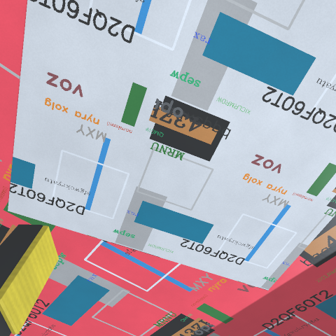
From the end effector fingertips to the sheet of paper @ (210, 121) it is 0.094 m.
